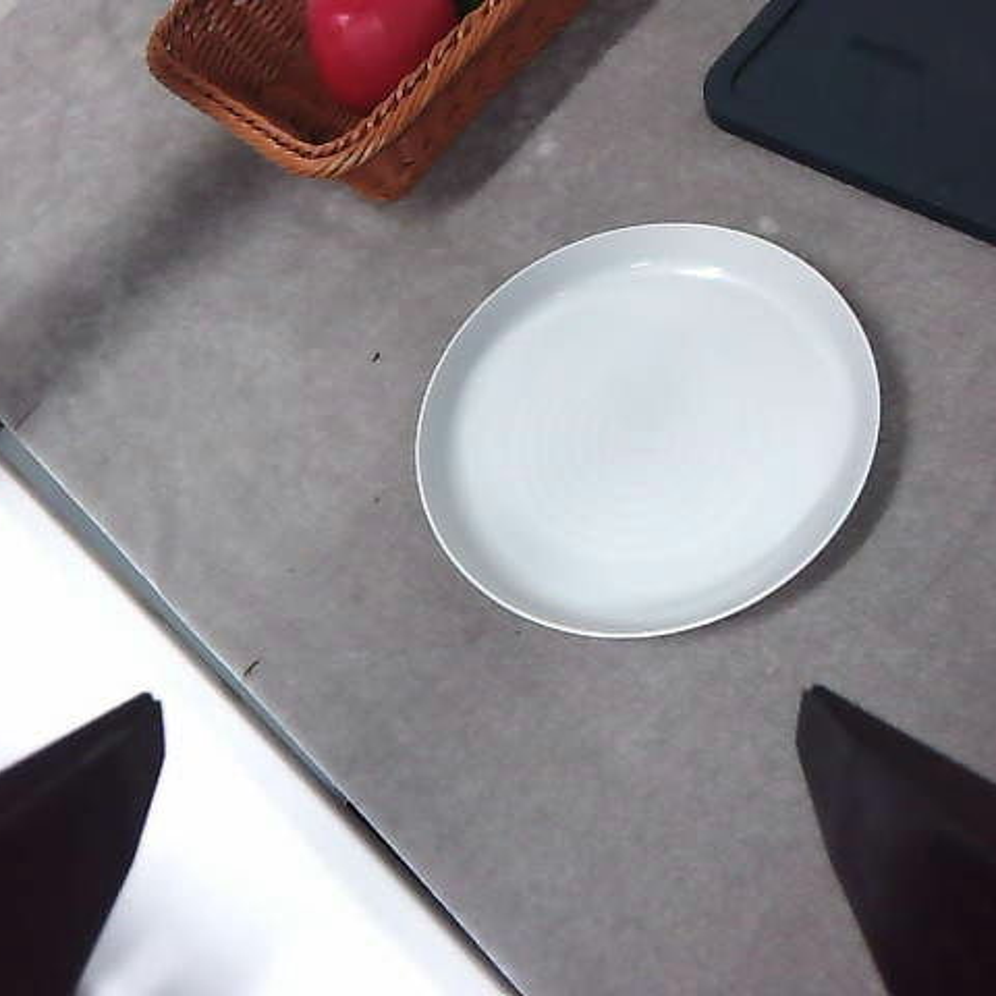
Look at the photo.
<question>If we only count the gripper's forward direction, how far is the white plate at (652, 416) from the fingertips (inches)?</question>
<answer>10.7 inches</answer>
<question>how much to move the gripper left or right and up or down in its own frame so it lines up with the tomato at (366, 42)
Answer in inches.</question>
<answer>left 2.1 inches, up 4.4 inches</answer>
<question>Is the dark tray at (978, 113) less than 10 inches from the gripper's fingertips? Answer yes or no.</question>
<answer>no</answer>
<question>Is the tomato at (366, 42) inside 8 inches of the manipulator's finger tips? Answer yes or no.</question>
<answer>no</answer>
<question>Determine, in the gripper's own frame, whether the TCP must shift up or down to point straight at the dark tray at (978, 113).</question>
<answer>up</answer>
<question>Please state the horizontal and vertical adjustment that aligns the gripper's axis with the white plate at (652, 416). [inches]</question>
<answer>right 2.8 inches, down 1.5 inches</answer>
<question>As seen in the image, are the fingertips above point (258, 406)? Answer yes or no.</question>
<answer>no</answer>
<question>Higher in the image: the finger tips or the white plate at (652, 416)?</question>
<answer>the white plate at (652, 416)</answer>
